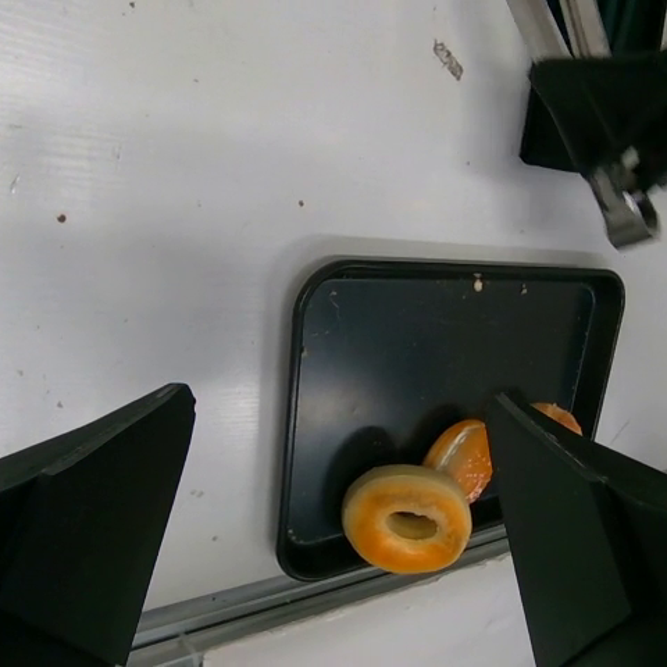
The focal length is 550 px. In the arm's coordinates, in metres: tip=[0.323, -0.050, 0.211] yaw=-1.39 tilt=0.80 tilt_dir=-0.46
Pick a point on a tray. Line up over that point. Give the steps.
Tray: at (403, 346)
Where the gripper would land: (167, 287)
Error right in the image ~ 0.171 m
Error up in the image ~ -0.060 m
Image right, in the arm's axes = (cos(yaw), sin(yaw)) = (cos(-1.39), sin(-1.39)) = (0.180, -0.984)
Image up, in the arm's axes = (-sin(yaw), cos(yaw)) = (0.984, 0.180)
Move = error right * image right + error up * image up = 0.171 * (0.180, -0.984) + (-0.060) * (0.984, 0.180) = (-0.028, -0.179) m
Target = tip + move = (0.323, -0.050) + (-0.028, -0.179) = (0.295, -0.229) m
Length of the move = sqrt((-0.028)**2 + (-0.179)**2) = 0.181 m
Lined up to begin with (within 0.02 m)? 0.181 >= 0.02, so no
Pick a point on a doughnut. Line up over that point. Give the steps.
Doughnut: at (406, 513)
Where the gripper would land: (167, 287)
Error right in the image ~ 0.155 m
Error up in the image ~ -0.181 m
Image right, in the arm's axes = (cos(yaw), sin(yaw)) = (cos(-1.39), sin(-1.39)) = (0.180, -0.984)
Image up, in the arm's axes = (-sin(yaw), cos(yaw)) = (0.984, 0.180)
Move = error right * image right + error up * image up = 0.155 * (0.180, -0.984) + (-0.181) * (0.984, 0.180) = (-0.150, -0.185) m
Target = tip + move = (0.323, -0.050) + (-0.150, -0.185) = (0.173, -0.235) m
Length of the move = sqrt((-0.150)**2 + (-0.185)**2) = 0.238 m
Lined up to begin with (within 0.02 m)? 0.238 >= 0.02, so no
